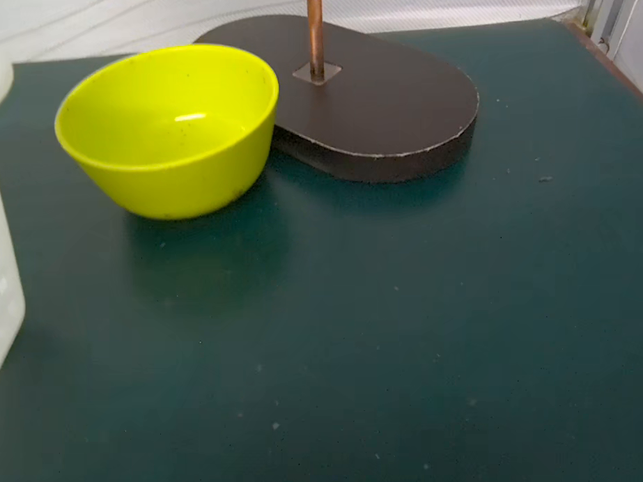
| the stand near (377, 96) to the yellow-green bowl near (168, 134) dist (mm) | 136 |
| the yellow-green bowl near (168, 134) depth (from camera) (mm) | 297 |
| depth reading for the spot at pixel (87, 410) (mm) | 188 |
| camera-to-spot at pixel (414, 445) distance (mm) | 179 |
